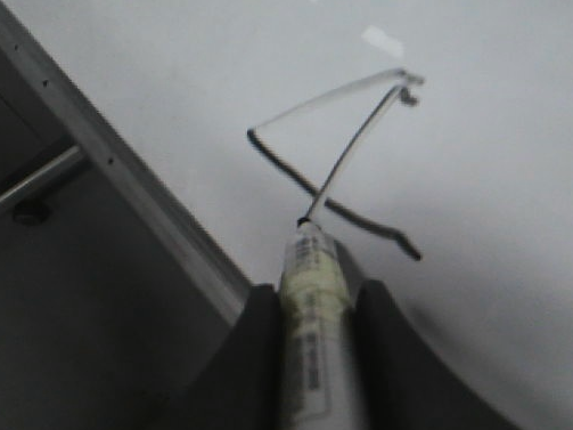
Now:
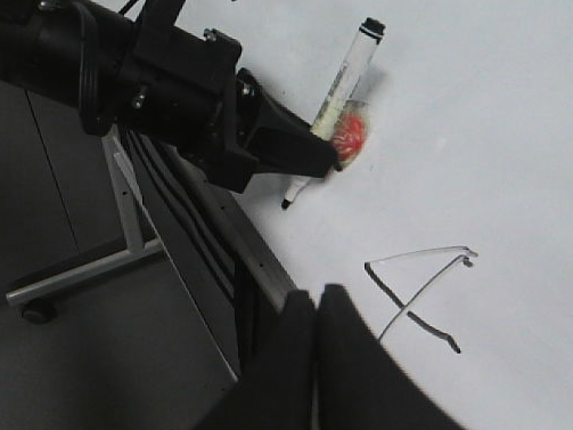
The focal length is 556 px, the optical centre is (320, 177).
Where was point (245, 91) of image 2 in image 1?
moved
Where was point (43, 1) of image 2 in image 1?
moved
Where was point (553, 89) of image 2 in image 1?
out of view
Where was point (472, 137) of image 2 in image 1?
out of view
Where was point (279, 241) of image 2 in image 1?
[125, 118]
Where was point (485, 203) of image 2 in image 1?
out of view
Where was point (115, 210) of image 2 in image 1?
hidden
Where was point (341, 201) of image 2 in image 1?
[193, 32]
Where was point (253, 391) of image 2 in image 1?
on the gripper
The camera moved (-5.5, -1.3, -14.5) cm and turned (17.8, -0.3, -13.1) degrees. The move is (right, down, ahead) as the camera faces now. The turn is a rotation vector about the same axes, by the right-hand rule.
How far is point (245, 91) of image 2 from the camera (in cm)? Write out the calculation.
Same point in image 1: it moved, so can't triangulate
Depth ≈ 31.5 cm
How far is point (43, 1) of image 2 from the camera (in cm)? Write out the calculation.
Same point in image 1: it moved, so can't triangulate
Depth ≈ 26.6 cm
